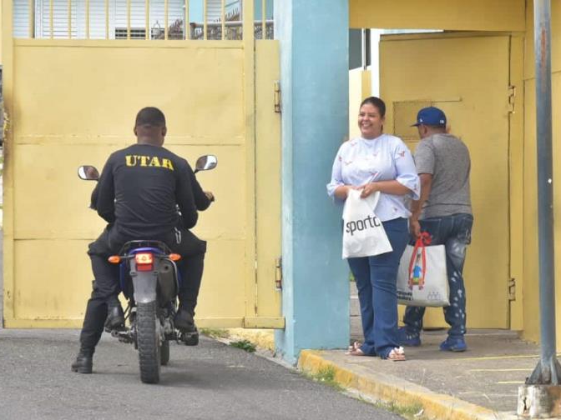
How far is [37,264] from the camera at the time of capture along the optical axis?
17.5m

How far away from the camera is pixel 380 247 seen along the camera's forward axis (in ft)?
53.7

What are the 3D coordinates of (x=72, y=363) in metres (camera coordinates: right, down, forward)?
(-1.37, 1.01, 16.52)

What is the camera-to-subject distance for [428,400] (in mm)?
13585

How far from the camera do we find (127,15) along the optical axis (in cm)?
1766

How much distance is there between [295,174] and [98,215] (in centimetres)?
182

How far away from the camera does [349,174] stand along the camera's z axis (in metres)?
16.6

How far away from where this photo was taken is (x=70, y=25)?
17468mm

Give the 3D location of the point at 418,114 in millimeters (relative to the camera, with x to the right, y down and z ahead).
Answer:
(990, -685, 17984)

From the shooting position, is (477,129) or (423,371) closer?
(423,371)

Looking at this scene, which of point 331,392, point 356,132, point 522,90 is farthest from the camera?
point 356,132

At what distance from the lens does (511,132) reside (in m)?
19.0

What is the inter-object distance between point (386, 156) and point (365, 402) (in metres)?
2.55

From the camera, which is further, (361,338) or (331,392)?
(361,338)

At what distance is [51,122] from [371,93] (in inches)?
634

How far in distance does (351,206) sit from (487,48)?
3.05 meters

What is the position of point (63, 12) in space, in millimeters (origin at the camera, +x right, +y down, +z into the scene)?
(-1559, -1421, 18015)

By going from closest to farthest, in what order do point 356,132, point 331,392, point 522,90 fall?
point 331,392 → point 522,90 → point 356,132

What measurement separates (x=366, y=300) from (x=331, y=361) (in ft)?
2.46

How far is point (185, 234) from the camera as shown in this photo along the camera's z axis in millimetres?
15806

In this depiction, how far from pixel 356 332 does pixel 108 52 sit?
12.5 feet

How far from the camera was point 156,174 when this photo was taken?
15.4 m
